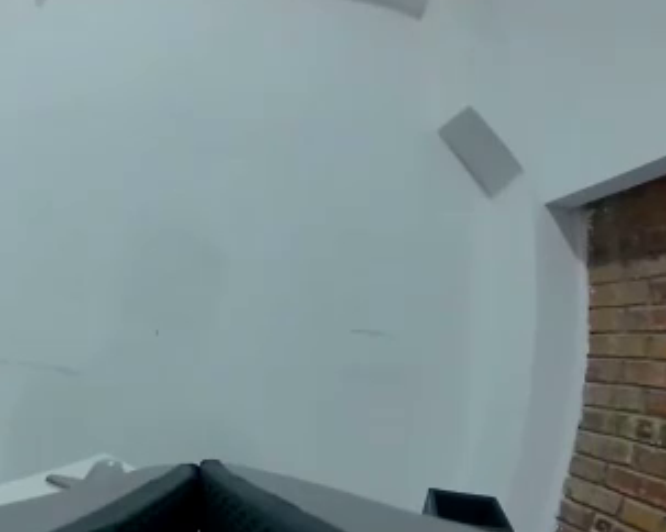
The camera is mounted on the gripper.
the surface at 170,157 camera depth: 0.768 m
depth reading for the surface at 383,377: 0.877 m
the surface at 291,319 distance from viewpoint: 0.809 m
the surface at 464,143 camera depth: 1.070 m
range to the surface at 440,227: 1.032 m
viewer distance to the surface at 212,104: 0.840 m
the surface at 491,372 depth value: 0.981 m
